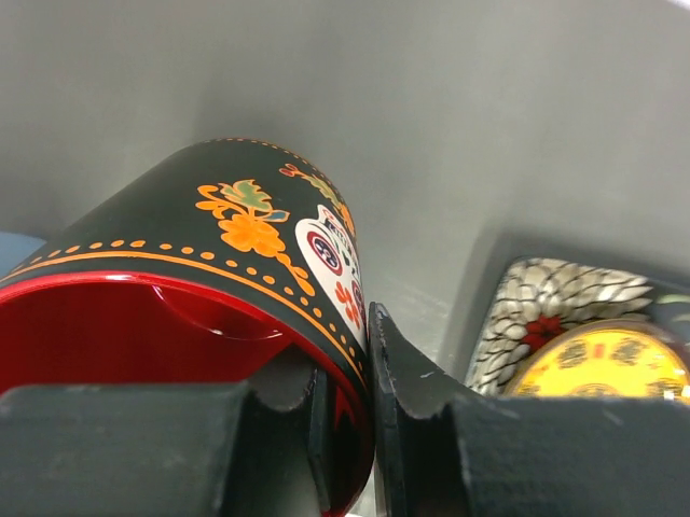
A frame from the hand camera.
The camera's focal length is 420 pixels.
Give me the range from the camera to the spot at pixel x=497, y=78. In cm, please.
25.2 cm.
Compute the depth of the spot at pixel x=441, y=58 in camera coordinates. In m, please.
0.248 m.
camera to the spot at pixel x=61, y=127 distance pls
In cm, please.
24.0 cm.
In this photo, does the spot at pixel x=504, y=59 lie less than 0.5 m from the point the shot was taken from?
Yes.
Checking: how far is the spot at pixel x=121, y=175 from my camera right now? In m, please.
0.247 m.
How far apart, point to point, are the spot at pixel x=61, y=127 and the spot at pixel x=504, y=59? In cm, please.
26.2 cm.
